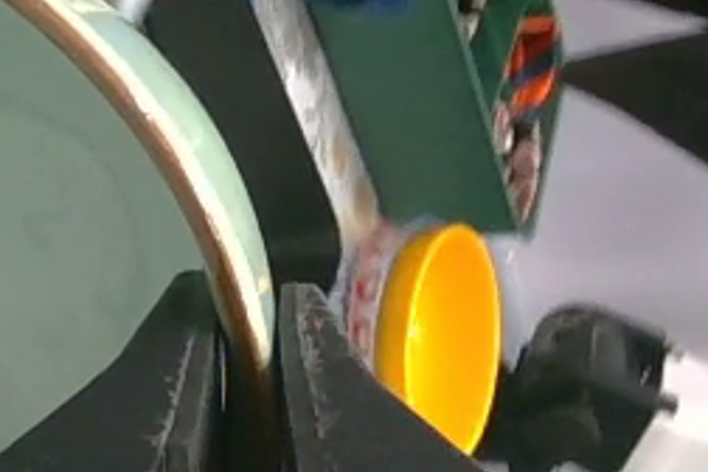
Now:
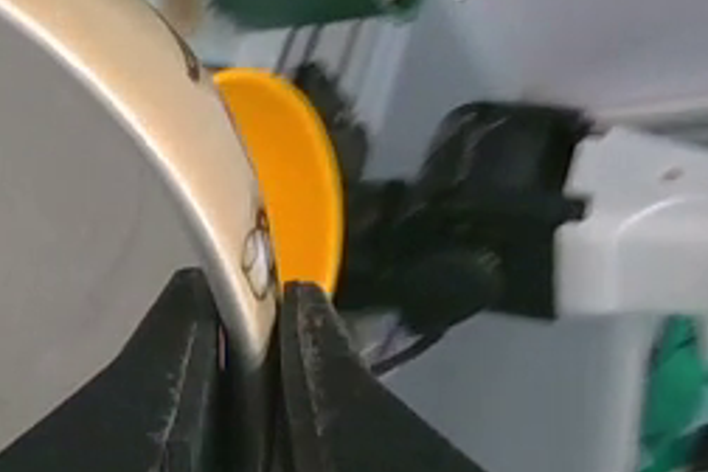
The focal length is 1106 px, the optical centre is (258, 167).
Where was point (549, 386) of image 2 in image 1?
out of view
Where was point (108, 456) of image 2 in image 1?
on the gripper
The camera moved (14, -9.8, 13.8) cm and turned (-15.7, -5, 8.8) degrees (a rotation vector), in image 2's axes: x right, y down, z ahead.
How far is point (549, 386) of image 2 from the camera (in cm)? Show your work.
In image 1: out of view, so can't triangulate
Depth by eye ≈ 79.6 cm
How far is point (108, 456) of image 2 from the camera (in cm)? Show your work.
In image 1: it moves with the camera, so can't triangulate
Depth by eye ≈ 8.5 cm
